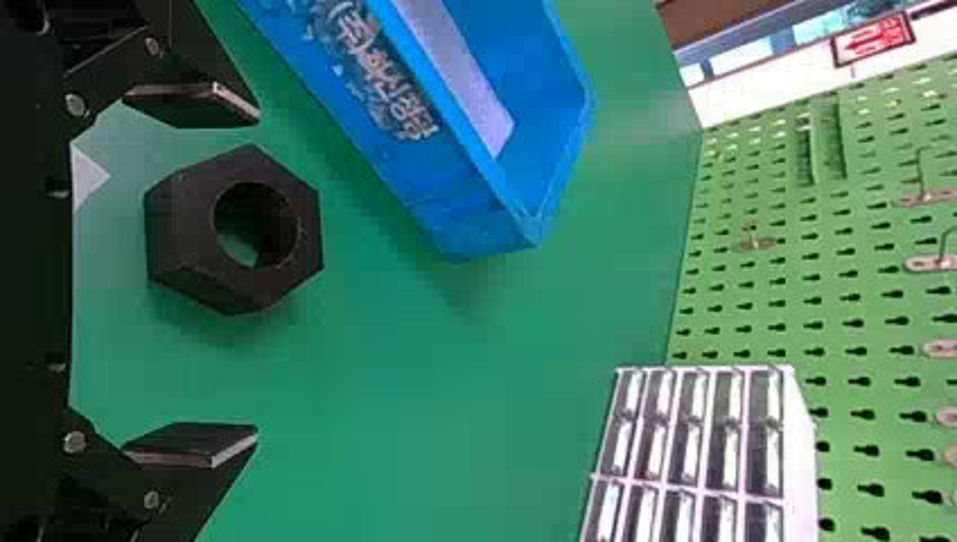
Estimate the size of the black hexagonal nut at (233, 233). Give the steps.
Real size ≈ 9.2 cm
Opposite edges: (227, 153), (239, 313)
Size in pixels = √((239 - 227)² + (313 - 153)²) = 160 px
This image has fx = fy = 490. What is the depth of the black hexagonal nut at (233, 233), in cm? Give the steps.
Depth = focal length · real size / size in pixels = 490 · 9.2 / 160 = 28.2 cm
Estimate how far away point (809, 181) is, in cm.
96.0
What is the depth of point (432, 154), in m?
0.39
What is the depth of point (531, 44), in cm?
50.0
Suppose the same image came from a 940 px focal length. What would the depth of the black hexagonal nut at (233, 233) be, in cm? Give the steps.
Depth = focal length · real size / size in pixels = 940 · 9.2 / 160 = 54.0 cm
